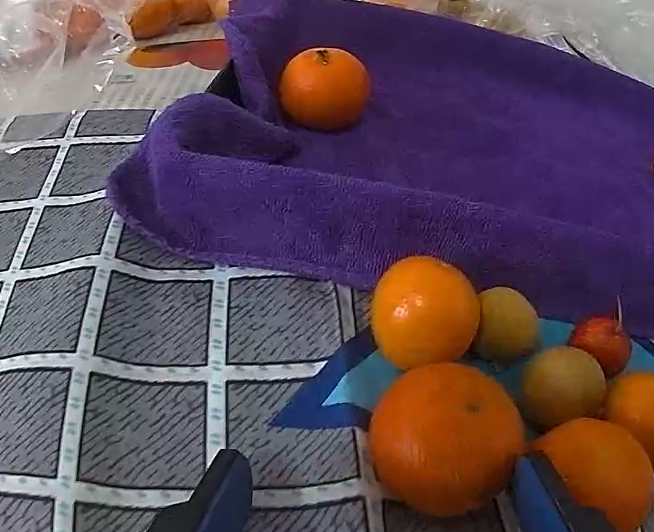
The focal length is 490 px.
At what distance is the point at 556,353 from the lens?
13.6 cm

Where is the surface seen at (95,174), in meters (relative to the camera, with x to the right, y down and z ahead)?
(-0.101, -0.042, 0.196)

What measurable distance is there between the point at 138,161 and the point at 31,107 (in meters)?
0.109

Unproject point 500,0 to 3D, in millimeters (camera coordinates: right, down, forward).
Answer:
(125, -210, 324)

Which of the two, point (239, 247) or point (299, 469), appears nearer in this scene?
point (299, 469)

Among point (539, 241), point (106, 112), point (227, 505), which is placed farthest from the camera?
point (106, 112)

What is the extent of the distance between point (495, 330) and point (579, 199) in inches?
4.54

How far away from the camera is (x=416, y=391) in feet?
0.383

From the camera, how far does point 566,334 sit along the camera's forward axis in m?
0.159

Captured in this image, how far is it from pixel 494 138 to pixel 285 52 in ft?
0.404

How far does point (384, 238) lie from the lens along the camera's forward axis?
0.507ft

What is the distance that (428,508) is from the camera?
10.8 centimetres

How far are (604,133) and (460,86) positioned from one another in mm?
100

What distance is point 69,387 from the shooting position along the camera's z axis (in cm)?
12.9

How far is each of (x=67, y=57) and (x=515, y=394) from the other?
0.895 ft

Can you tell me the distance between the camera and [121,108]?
24.1cm

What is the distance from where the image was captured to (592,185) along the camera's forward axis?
230mm

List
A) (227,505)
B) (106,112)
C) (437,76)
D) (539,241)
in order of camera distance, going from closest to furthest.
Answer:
(227,505) < (539,241) < (106,112) < (437,76)

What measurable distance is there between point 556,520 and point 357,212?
4.13 inches

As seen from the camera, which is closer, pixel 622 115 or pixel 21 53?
pixel 21 53

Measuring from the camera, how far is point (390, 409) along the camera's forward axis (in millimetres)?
116

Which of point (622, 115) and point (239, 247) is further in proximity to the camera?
point (622, 115)

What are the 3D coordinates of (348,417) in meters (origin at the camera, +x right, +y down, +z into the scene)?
(0.006, 0.043, 0.134)
